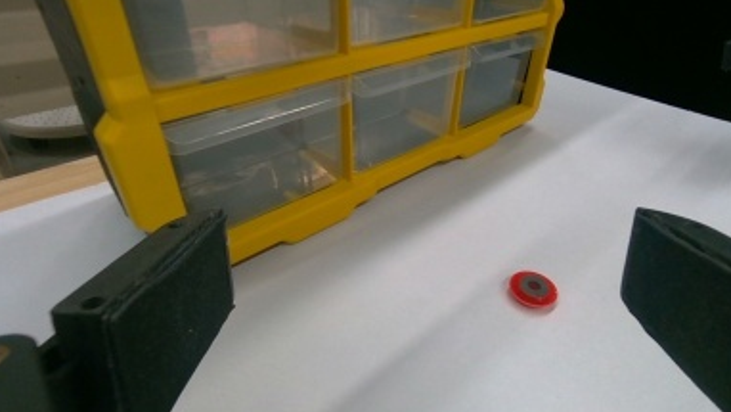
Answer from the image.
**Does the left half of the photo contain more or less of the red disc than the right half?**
Less.

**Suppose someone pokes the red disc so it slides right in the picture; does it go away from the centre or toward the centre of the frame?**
Away from the centre.

